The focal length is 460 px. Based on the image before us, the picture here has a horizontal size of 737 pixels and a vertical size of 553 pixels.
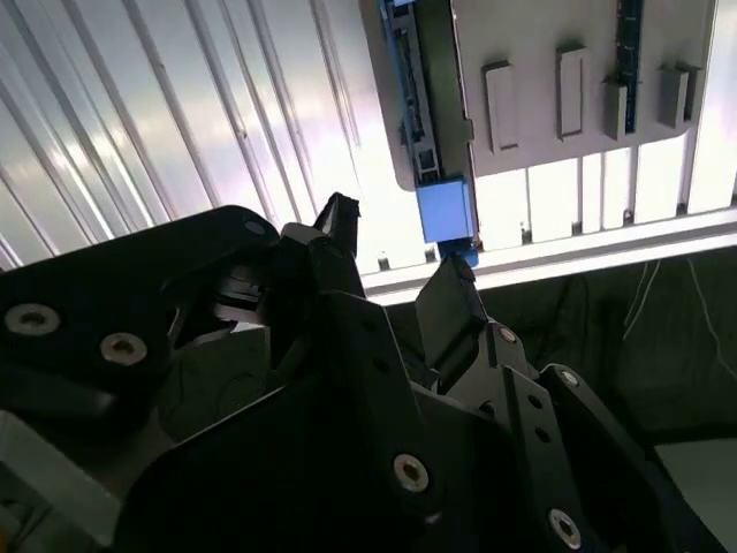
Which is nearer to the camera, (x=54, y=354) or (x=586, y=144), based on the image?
(x=54, y=354)

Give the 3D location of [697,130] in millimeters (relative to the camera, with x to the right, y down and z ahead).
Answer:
(236, -102, 322)

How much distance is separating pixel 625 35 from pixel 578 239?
152 mm

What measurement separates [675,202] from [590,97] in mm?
121

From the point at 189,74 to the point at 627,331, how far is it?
4.812 ft

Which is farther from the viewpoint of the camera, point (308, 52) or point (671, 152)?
point (671, 152)

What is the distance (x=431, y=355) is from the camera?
13.7cm

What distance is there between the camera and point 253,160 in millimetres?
346

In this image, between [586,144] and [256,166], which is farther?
[256,166]

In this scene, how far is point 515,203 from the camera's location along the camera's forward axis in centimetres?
35.7

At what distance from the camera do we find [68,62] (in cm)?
31.3

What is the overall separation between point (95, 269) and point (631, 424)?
6.260 feet

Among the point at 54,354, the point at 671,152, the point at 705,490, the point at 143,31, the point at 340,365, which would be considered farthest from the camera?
the point at 705,490

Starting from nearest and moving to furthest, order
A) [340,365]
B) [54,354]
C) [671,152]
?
[54,354] < [340,365] < [671,152]

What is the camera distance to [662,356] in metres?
1.45

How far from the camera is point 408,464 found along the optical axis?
6.7 cm

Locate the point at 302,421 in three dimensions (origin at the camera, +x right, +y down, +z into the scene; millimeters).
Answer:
(-11, 24, 75)

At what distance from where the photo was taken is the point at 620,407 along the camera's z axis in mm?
1570

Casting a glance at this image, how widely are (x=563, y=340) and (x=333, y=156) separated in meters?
1.30

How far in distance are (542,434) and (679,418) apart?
1.91 metres

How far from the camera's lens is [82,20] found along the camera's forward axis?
0.30 meters

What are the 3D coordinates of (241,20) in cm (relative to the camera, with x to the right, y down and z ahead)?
(-8.2, -16.6, 29.6)

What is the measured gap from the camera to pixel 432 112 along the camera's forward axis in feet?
0.57
